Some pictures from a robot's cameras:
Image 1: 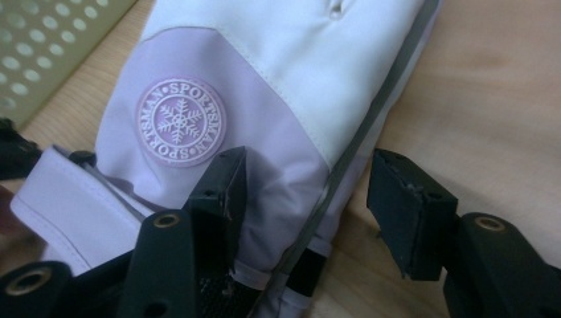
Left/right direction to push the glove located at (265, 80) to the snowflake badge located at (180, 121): left.
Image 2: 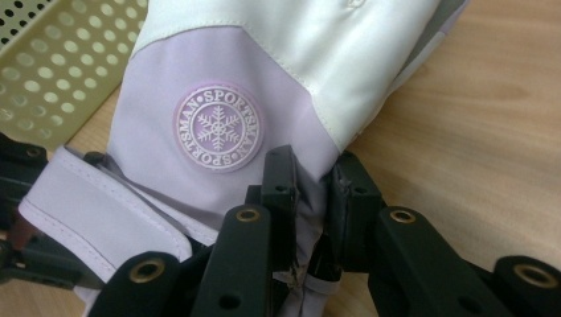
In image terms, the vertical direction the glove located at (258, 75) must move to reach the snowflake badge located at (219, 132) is down.
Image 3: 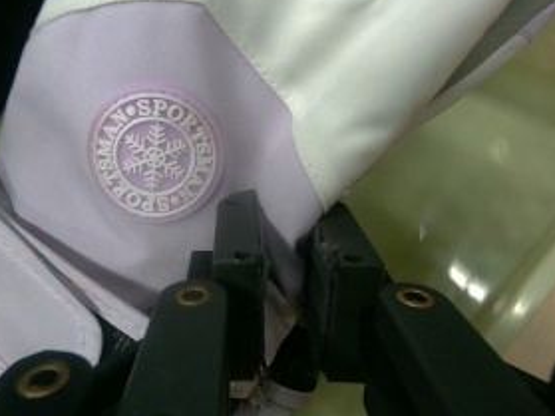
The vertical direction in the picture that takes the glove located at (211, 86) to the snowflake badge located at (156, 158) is down.
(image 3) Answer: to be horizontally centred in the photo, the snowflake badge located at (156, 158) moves right.
